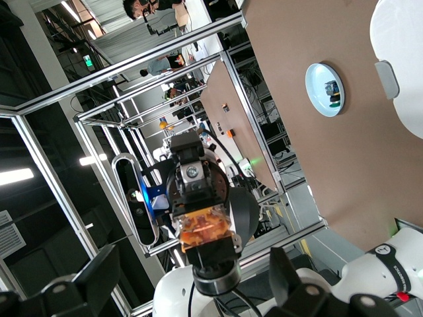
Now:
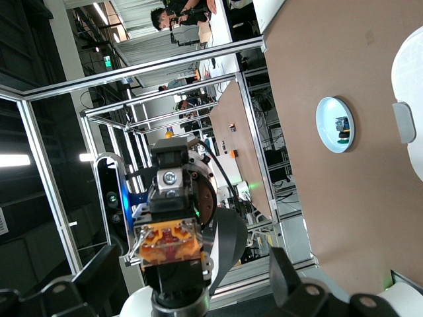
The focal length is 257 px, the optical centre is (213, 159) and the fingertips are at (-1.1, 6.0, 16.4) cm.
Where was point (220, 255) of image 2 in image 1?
[237, 231]
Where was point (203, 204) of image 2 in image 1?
[218, 188]
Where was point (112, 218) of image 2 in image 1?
[136, 212]
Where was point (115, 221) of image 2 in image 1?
[139, 214]
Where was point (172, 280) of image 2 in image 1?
[210, 256]
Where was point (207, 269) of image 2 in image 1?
[236, 244]
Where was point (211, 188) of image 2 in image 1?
[223, 173]
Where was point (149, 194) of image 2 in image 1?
[168, 186]
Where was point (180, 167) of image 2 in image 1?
[199, 160]
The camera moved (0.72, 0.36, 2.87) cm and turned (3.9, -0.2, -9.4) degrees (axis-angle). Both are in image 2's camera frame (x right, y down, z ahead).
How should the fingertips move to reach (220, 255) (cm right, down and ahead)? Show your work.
Same point in image 1: (237, 231)
Lens distortion: small
Without the rotation = (237, 231) rotated by (-3.9, 0.2, 9.4) degrees = (225, 253)
Parallax in x = 225 − 220 = 5 px, too small to triangulate
Depth by eye ≈ 38.9 cm
Right of the camera ≈ 1.1 cm
Down from the camera ≈ 14.7 cm
From the fingertips = (right, down, depth) − fingertips = (1.1, 14.7, 38.9) − (-1.1, 6.0, 16.4) = (2.2, 8.7, 22.5) cm
Between the fingers? no
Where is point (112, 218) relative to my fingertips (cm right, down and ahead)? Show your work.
Same point in image 1: (136, 212)
Lens distortion: small
Without the rotation = (136, 212) rotated by (-3.9, 0.2, 9.4) degrees = (127, 217)
Parallax in x = 127 − 112 = 15 px
Pixels from centre = 127 − 213 = -86 px
Depth = (focal length × move right − pixels from centre × move ahead) / parallax = (257 × 0.72 − (-86) × 2.87) / 15 = (185.04 − (-246.82)) / 15 = 431.86 / 15 = 28.8 cm
Right of the camera = (x − centre x) × depth / focal length = (112 − 213) × 28.8 / 257 = -11.3 cm
Down from the camera = (y − centre y) × depth / focal length = (218 − 159) × 28.8 / 257 = 6.6 cm
From the fingertips = (right, down, depth) − fingertips = (-11.3, 6.6, 28.8) − (-1.1, 6.0, 16.4) = (-10.2, 0.6, 12.4) cm
Between the fingers? no
